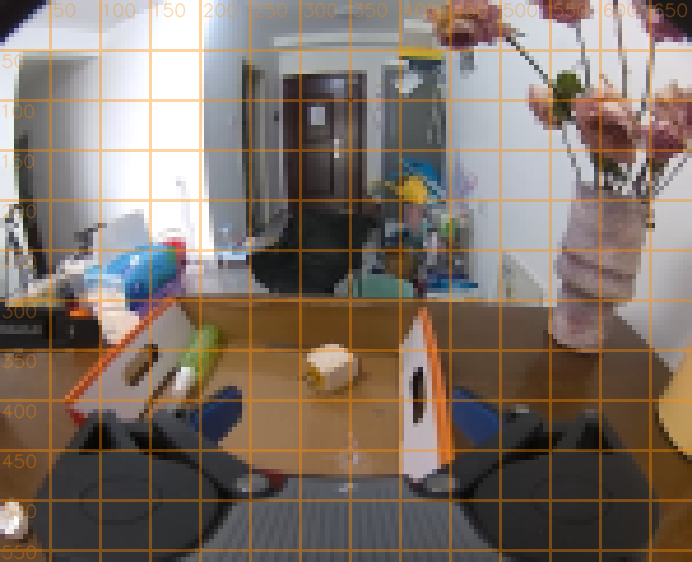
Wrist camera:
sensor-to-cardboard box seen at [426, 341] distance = 31.0 centimeters
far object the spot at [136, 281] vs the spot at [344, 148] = the spot at [344, 148]
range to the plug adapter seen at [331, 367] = 32.7 centimeters
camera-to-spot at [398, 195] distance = 263.5 centimeters
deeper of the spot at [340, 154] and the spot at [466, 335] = the spot at [340, 154]
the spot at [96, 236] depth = 33.1 centimeters
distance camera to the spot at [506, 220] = 129.6 centimeters
